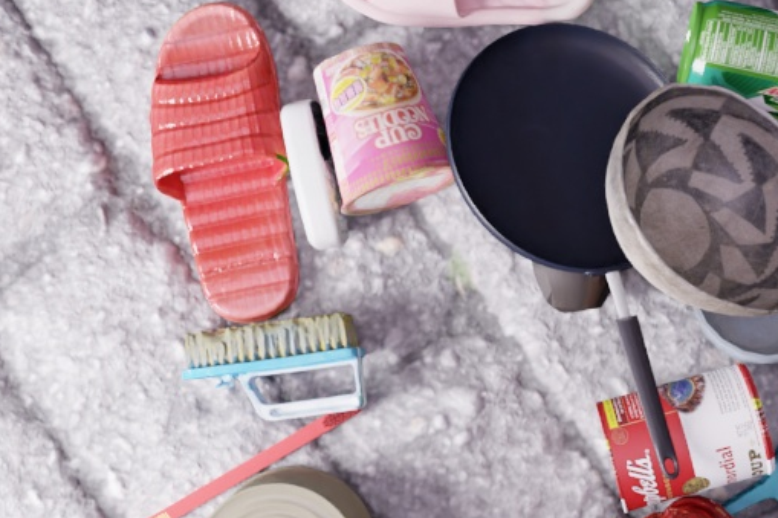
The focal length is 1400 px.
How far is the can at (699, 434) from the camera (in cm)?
105.4
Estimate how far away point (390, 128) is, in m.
1.006
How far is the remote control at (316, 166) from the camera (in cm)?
106.5
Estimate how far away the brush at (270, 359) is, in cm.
106.5
